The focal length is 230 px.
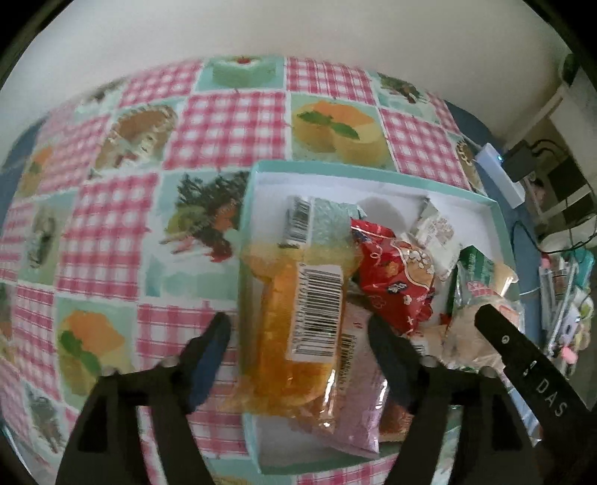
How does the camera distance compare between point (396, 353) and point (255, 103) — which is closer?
point (396, 353)

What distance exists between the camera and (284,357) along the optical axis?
0.09 m

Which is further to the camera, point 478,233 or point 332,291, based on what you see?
point 478,233

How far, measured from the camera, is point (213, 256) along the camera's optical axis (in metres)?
0.17

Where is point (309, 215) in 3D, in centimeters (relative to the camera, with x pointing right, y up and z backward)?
(0.8, 2.8, -15.5)

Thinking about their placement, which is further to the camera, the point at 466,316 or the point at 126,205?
the point at 126,205

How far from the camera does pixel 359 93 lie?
0.24 m

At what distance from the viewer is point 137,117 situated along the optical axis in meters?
0.19

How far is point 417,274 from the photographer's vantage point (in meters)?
0.13

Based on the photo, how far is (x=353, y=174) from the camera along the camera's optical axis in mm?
180

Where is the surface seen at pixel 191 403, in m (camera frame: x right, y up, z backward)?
(-0.036, -0.050, -0.060)

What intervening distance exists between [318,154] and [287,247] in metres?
0.12

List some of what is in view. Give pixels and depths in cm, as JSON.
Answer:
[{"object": "barcode label", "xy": [299, 328], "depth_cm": 9.8}, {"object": "teal-rimmed white box", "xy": [373, 175], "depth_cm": 18.0}, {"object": "red packet", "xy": [396, 276], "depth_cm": 13.5}]

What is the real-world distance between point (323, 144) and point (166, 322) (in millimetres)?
214

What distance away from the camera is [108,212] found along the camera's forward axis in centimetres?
16.2

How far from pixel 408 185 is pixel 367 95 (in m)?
0.16

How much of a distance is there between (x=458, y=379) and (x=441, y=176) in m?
0.25

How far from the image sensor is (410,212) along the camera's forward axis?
200 millimetres
